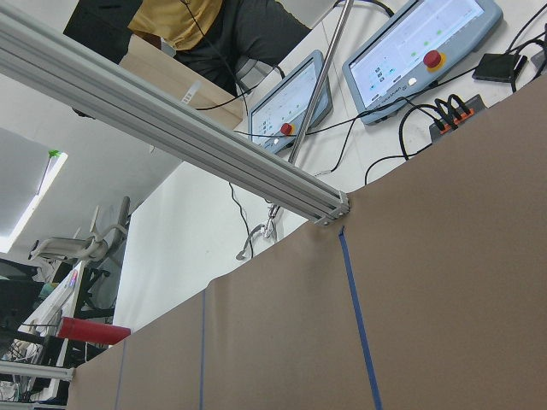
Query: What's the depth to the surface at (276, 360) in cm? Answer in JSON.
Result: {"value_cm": 65.0}
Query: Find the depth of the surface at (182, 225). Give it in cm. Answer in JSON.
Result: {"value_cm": 135.4}
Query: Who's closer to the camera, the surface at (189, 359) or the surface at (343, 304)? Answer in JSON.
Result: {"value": "surface at (343, 304)"}
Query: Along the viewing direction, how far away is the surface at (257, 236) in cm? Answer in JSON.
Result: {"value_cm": 99.5}
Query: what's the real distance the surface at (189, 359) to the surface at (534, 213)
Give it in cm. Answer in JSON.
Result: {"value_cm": 70.1}
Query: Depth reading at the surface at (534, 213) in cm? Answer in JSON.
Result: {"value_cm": 43.1}
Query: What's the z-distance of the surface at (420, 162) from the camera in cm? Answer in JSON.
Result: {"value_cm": 56.9}
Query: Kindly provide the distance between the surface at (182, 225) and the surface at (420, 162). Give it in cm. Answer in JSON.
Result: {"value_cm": 95.3}
